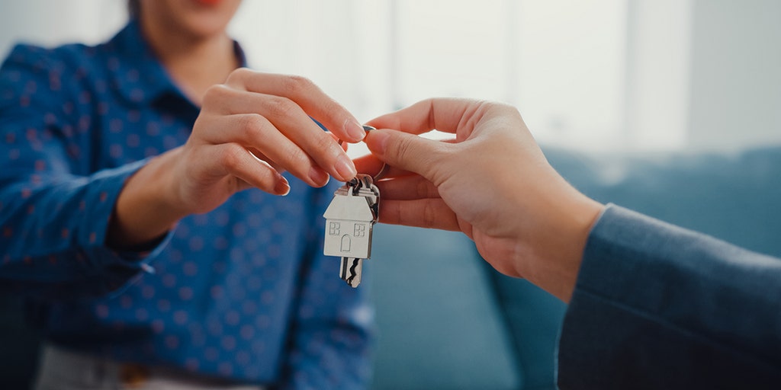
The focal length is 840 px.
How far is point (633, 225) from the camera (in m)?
0.41
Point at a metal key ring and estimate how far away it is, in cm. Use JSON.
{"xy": [384, 165], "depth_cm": 50.3}
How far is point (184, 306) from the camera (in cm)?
65.5
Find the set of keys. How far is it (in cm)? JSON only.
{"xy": [352, 225], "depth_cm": 46.8}
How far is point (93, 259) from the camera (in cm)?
54.0
